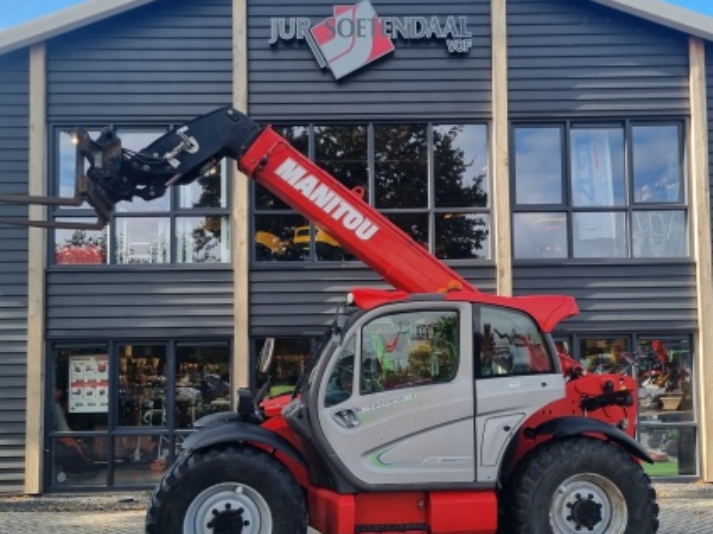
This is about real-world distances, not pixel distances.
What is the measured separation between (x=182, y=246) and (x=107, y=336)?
160cm

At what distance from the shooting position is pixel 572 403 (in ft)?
21.5

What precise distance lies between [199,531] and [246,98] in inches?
272

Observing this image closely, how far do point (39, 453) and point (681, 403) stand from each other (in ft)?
28.9

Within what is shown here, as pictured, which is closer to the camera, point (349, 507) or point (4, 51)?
point (349, 507)

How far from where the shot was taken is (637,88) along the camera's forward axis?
11150 mm

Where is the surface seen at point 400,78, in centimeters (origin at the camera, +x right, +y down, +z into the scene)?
(62, -266, 1113)

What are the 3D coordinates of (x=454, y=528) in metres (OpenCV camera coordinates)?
(0.75, 2.00, 5.85)

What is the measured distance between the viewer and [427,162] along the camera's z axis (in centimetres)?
1107

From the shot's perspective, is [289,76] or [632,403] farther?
[289,76]

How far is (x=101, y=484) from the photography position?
10.5 metres

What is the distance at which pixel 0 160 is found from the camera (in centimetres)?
1081

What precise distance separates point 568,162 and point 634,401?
5.16 meters

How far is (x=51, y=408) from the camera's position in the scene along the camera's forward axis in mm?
10541

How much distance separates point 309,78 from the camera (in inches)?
436

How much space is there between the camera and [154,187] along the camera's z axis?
6840mm

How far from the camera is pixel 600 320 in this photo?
1077 cm

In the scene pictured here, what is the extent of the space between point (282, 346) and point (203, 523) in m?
5.10

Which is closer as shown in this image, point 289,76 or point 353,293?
point 353,293

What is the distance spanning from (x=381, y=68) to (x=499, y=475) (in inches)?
268

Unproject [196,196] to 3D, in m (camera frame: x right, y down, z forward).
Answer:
(-2.25, -0.99, 11.04)
